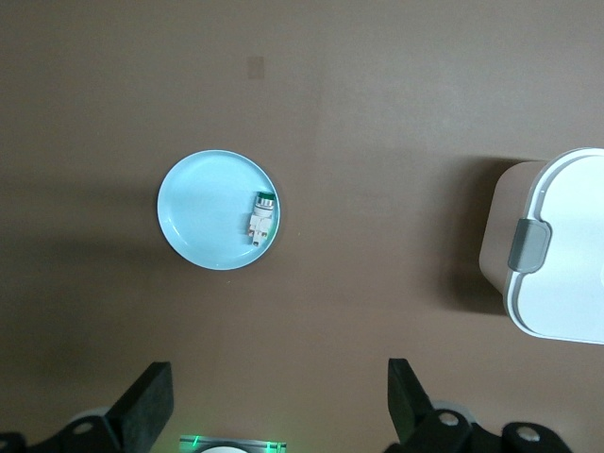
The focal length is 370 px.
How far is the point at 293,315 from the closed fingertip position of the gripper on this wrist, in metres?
0.456

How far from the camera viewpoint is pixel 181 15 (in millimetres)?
503

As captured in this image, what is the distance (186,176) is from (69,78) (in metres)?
0.212

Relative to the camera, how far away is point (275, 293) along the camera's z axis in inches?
23.76

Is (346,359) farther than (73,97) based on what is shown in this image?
Yes

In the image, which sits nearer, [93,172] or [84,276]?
[93,172]

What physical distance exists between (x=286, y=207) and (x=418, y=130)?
0.752 feet

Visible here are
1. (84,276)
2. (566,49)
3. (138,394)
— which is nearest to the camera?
(138,394)

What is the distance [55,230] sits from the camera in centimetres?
57.4

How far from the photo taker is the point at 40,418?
657 mm

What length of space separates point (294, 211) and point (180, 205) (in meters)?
0.176

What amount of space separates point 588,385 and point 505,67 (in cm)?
57.3

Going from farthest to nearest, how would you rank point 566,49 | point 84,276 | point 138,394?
point 84,276, point 566,49, point 138,394

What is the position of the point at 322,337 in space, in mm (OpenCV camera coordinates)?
(29, 183, 624)

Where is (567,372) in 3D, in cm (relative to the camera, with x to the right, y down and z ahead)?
(46.7, 25.2, 64.4)

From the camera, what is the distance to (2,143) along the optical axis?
54.1cm

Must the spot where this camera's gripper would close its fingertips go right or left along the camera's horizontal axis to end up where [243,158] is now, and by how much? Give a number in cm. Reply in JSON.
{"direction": "left", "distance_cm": 8.1}

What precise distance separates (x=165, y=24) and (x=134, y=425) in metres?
0.541

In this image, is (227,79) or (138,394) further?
(227,79)

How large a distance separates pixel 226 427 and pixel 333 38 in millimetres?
677

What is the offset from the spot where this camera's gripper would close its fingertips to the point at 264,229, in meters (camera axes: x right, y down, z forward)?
(-0.049, -0.063, 0.376)

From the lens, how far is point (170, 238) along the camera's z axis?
56.5 centimetres

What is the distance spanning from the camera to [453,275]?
599mm

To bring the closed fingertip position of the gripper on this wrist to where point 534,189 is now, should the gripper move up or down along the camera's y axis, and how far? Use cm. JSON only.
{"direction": "up", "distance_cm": 11.0}

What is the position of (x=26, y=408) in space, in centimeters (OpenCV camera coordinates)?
(-49.9, 31.9, 65.1)

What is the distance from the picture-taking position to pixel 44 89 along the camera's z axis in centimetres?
52.4

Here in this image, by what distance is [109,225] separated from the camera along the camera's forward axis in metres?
0.573
